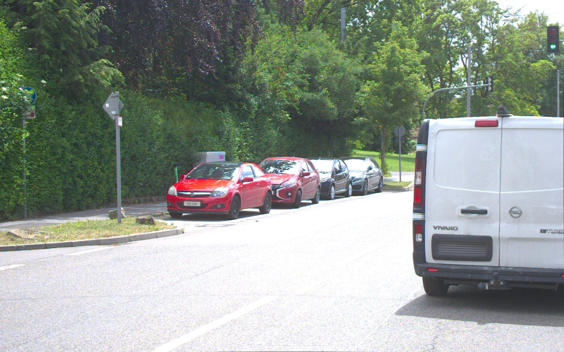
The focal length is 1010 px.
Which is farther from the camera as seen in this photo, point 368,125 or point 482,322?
point 368,125

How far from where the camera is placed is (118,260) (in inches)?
605

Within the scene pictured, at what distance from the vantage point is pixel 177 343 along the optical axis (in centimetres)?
807

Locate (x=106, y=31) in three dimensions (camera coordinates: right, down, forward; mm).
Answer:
(-4558, -3682, 26384)

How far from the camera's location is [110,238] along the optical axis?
1839cm

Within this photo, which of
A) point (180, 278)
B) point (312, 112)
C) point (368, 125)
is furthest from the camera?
point (368, 125)

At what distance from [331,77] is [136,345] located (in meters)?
36.3

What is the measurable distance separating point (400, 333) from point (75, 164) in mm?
17519

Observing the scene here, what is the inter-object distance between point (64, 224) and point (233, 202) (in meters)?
4.83

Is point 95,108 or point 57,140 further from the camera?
point 95,108

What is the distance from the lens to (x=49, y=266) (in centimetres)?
1470

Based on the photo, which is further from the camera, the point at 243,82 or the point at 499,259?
the point at 243,82

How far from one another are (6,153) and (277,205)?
7.97 m

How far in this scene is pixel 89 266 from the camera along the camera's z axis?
1453 centimetres

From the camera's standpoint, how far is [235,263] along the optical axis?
14.2 m

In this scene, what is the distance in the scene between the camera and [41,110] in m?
23.3

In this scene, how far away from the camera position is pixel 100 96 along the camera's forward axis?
2716 centimetres

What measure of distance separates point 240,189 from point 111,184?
4.27 m

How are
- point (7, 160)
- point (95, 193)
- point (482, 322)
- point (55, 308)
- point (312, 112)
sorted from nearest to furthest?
point (482, 322), point (55, 308), point (7, 160), point (95, 193), point (312, 112)

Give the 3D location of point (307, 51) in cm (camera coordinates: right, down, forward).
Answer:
(122, -530, 4420)

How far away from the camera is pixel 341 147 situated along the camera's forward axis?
161 feet

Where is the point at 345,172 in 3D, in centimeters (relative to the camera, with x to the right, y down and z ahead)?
(230, -2, 3508)

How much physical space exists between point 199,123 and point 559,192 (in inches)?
982
